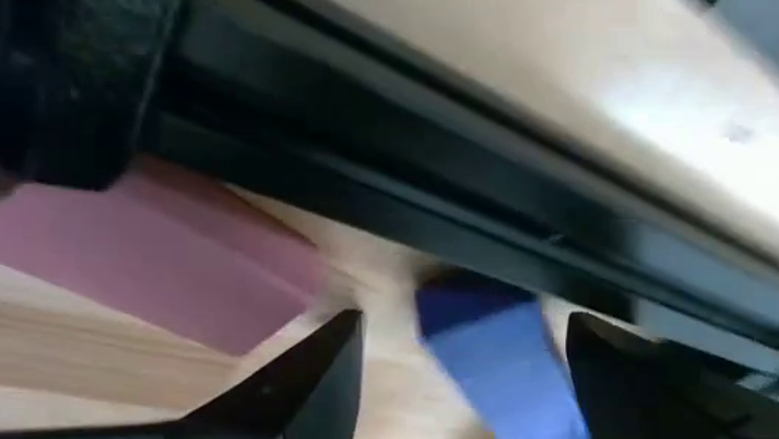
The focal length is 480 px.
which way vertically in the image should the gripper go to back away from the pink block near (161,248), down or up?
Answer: Down.
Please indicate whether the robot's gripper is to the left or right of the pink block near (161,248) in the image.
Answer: Right.
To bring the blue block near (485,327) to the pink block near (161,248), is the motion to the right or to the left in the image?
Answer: Left.
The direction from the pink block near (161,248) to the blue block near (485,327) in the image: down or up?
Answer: Down.
